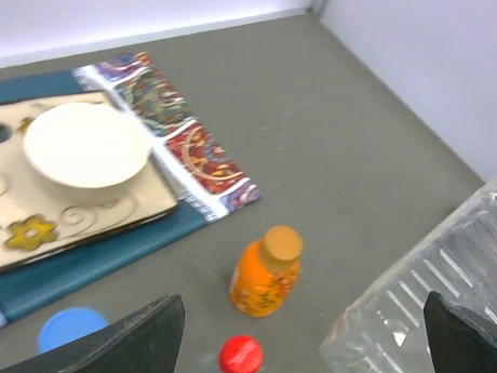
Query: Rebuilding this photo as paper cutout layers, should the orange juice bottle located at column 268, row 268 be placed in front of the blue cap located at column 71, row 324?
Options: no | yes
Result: no
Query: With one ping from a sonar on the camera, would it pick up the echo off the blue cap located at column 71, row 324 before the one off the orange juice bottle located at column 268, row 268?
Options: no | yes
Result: yes
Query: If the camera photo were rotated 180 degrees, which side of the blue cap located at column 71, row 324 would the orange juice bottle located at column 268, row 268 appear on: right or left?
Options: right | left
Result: left
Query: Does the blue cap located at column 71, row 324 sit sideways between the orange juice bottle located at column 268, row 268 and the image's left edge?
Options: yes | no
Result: yes
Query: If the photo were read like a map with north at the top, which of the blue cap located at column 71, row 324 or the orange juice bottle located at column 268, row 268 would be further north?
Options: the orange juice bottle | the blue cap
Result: the orange juice bottle
